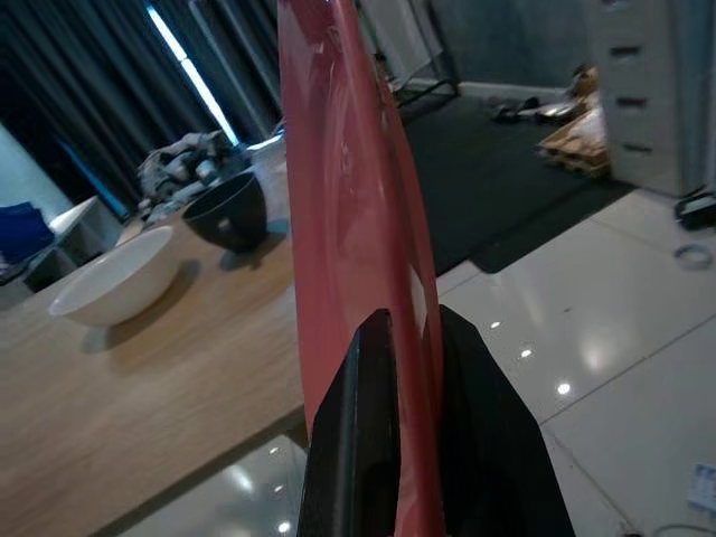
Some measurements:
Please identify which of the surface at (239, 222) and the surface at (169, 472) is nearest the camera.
surface at (169, 472)
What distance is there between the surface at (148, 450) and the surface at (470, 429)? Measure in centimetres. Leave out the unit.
27.4
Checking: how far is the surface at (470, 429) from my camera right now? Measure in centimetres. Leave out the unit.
6.6
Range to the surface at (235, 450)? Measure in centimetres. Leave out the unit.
24.7
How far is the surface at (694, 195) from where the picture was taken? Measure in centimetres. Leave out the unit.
116.8
